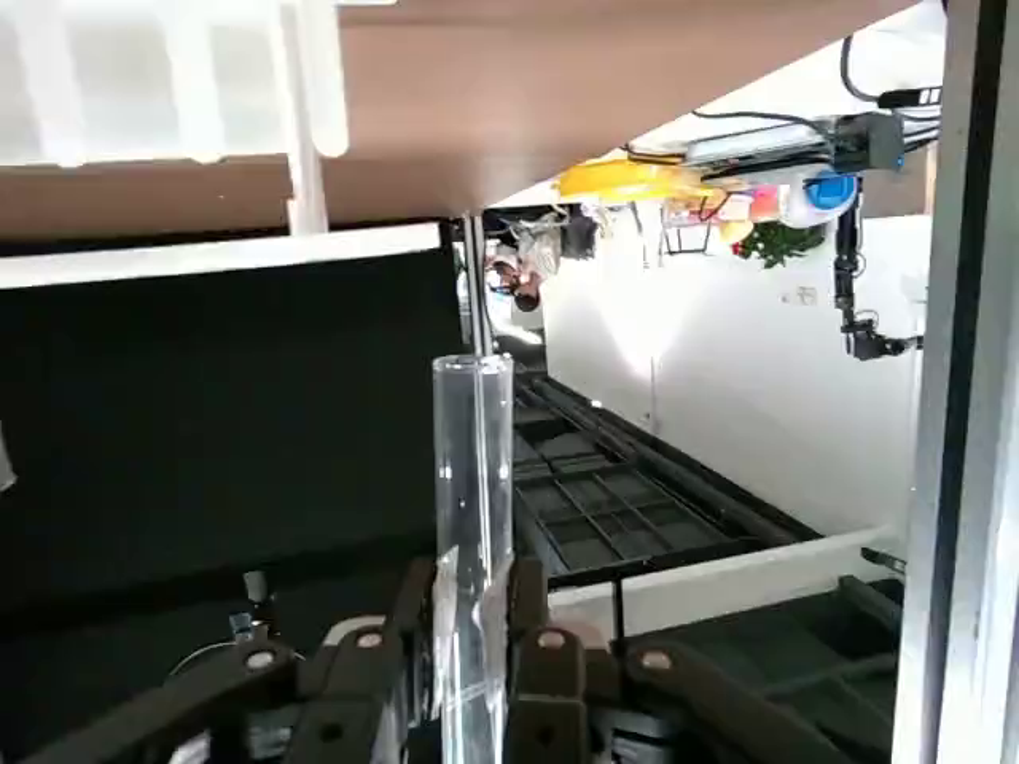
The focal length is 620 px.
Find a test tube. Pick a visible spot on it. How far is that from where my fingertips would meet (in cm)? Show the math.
Where the fingertips would meet: at (479, 591), depth ≈ 15.6 cm
Test tube: at (472, 385), depth ≈ 13.5 cm
Forward = object depth - fingertip depth = 13.5 - 15.6 = -2.1 cm
Right of the fingertips ≈ -0.1 cm
Down from the fingertips ≈ -5.2 cm
Total distance = √(forward² + right² + down²) = √((-2.1)² + (-0.1)² + (-5.2)²) = 5.6 cm
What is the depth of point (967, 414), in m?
0.249
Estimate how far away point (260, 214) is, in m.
0.995
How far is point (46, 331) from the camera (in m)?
1.213
